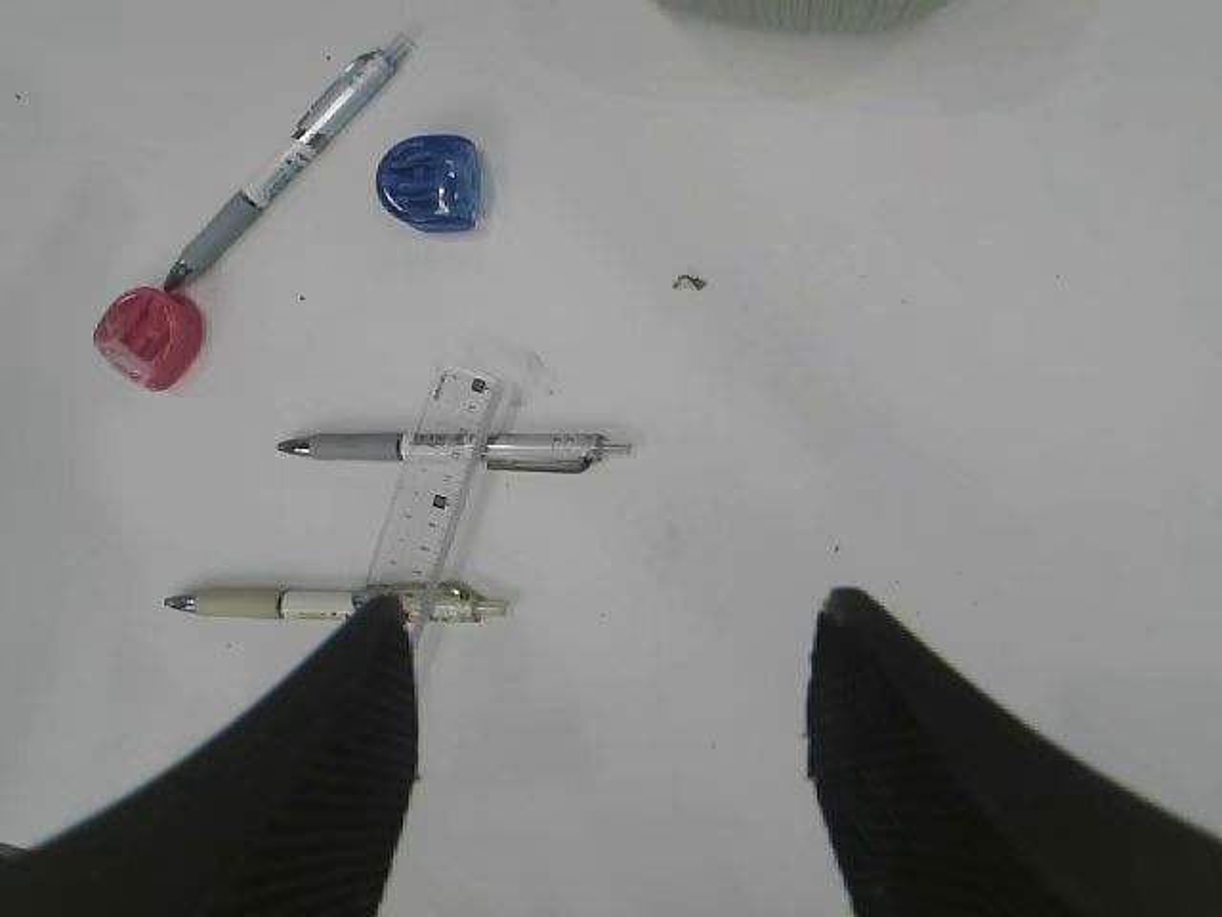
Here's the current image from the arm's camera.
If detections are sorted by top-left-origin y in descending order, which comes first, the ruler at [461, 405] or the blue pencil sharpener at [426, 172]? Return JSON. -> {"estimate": "the ruler"}
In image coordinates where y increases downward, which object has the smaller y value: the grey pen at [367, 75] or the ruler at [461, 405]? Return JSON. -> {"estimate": "the grey pen"}
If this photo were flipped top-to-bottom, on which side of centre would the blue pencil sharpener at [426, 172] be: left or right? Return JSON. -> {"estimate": "left"}
